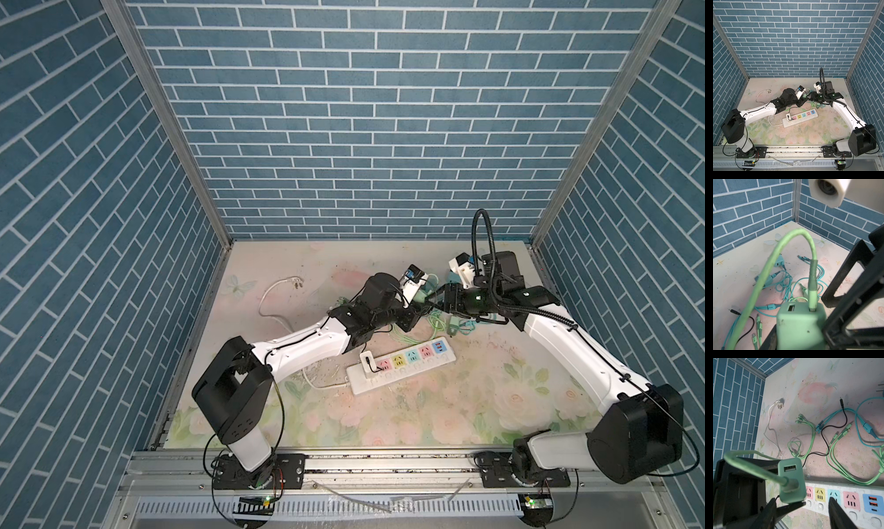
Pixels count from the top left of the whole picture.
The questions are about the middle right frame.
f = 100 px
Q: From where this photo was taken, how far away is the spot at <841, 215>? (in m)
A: Roughly 0.507 m.
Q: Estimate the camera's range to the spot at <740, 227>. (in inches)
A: Roughly 17.8 in.
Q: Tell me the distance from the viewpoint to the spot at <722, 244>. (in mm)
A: Roughly 425 mm.
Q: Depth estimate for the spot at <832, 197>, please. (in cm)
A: Roughly 6.7 cm.
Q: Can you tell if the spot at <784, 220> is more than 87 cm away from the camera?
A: No.
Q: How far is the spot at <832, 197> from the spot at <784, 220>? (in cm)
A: Roughly 62.8 cm.
